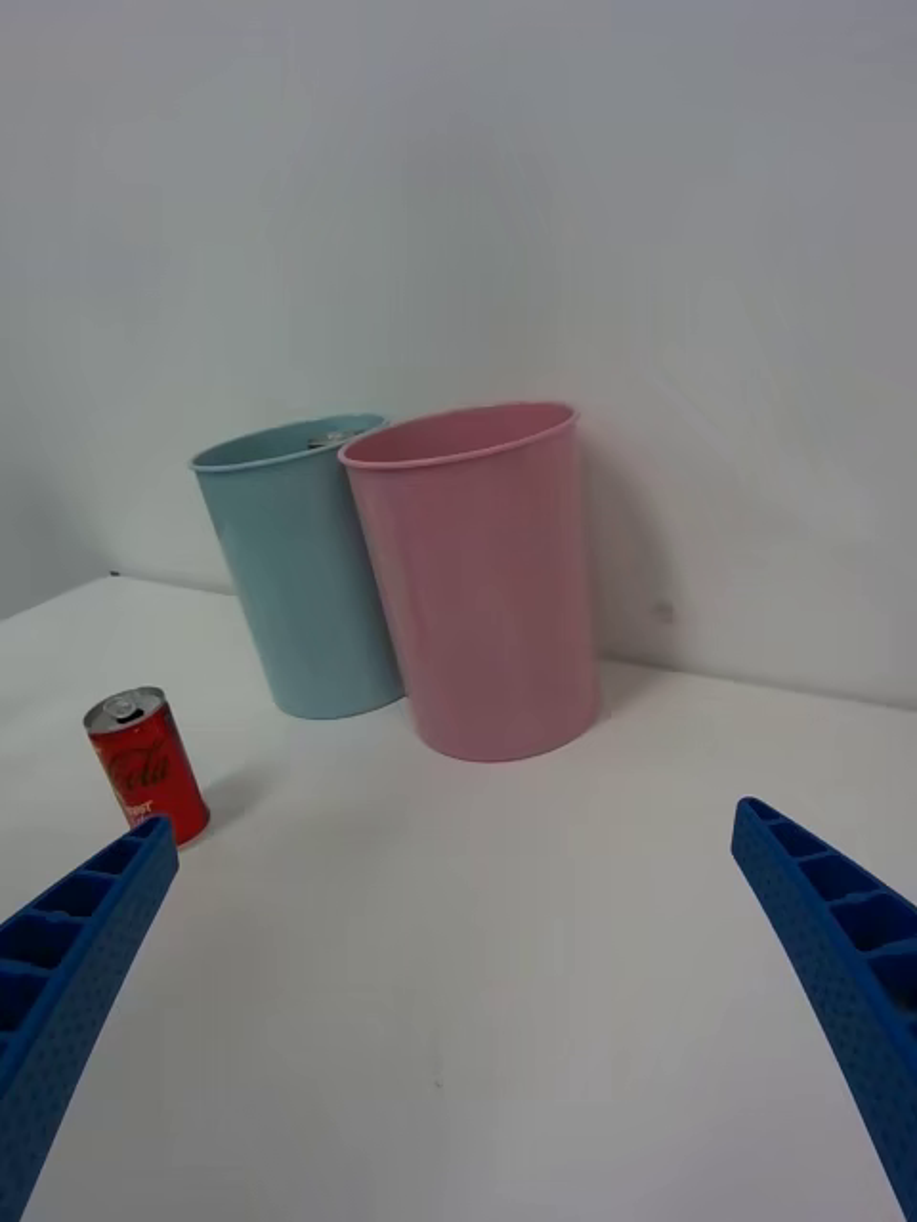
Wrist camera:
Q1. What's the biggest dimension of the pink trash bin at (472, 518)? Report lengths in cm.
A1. 26.4

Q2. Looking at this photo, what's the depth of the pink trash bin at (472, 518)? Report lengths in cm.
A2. 45.7

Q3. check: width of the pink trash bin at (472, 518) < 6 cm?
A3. no

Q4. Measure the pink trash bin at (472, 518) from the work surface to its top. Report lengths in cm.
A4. 22.1

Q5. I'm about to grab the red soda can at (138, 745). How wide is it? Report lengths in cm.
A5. 5.0

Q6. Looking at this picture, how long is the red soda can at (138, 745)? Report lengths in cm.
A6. 10.9

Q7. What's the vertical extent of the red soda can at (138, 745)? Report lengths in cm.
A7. 10.3

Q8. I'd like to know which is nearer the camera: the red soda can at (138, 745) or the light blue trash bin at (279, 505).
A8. red soda can

